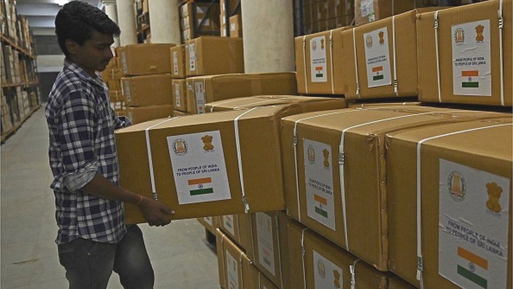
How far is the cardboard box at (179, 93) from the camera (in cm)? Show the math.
Edges: (178, 79), (179, 111)
Real size ≈ 35.4 cm
Size in pixels = √((179 - 178)² + (111 - 79)²) = 32 px
Focal length ≈ 460 px
Distance from the camera = focal length × real size / size in pixels = 460 × 35.4 / 32 = 508.9 cm
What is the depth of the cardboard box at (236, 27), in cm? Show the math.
Edges: (235, 14), (236, 37)
Real size ≈ 25.2 cm
Size in pixels = √((236 - 235)² + (37 - 14)²) = 23 px
Distance from the camera = focal length × real size / size in pixels = 460 × 25.2 / 23 = 504.0 cm
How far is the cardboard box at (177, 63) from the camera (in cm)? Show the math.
Edges: (177, 45), (178, 78)
Real size ≈ 37.2 cm
Size in pixels = √((178 - 177)² + (78 - 45)²) = 33 px
Distance from the camera = focal length × real size / size in pixels = 460 × 37.2 / 33 = 518.5 cm
